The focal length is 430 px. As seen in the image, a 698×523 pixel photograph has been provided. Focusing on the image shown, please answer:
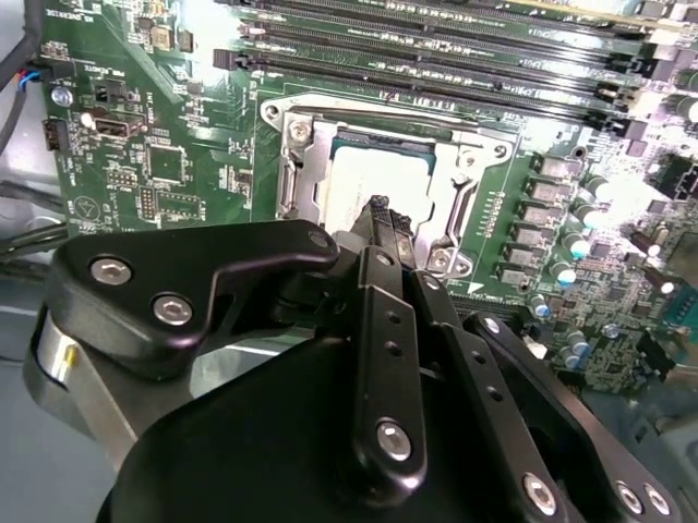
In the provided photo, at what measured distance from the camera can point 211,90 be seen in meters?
0.173

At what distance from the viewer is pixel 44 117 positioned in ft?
0.640

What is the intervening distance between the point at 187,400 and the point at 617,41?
7.04 inches

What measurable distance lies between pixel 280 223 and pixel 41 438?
145 millimetres

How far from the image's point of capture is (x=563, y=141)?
173 mm

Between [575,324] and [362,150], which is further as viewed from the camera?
[575,324]

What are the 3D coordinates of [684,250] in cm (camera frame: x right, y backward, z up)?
(14.9, -18.9, 0.4)

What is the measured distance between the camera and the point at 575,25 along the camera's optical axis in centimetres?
15.2

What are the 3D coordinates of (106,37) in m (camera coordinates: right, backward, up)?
(-0.093, -0.166, 0.086)

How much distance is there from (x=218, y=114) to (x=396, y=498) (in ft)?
0.530

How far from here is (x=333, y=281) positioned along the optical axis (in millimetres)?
109

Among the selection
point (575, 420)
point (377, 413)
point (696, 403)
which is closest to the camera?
point (377, 413)

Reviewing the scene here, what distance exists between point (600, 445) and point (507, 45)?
13.5 centimetres

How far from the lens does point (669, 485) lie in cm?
17.3

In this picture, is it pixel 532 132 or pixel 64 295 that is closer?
pixel 64 295

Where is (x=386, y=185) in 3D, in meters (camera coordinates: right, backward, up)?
(0.016, -0.179, 0.030)

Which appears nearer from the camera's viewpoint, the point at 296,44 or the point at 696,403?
the point at 296,44

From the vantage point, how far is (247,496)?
55 mm

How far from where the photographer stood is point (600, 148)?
174 millimetres

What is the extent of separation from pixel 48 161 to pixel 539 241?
0.235 meters

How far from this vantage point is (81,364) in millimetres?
70

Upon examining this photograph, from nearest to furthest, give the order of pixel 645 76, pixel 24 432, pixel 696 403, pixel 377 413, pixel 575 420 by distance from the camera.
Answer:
pixel 377 413
pixel 575 420
pixel 645 76
pixel 24 432
pixel 696 403

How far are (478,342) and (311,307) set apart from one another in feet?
0.134
